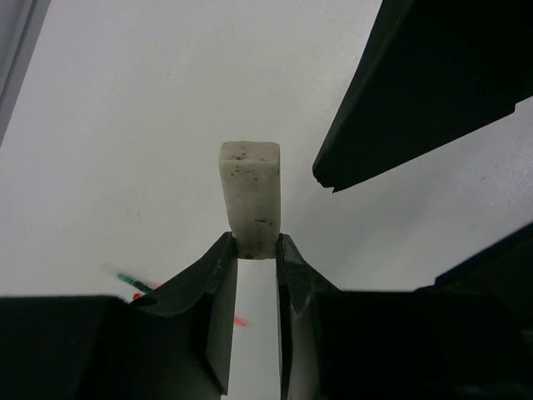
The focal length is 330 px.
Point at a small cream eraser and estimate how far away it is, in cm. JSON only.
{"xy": [248, 164], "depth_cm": 10.9}
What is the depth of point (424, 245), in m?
0.343
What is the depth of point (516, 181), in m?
0.313
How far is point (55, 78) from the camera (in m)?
0.412
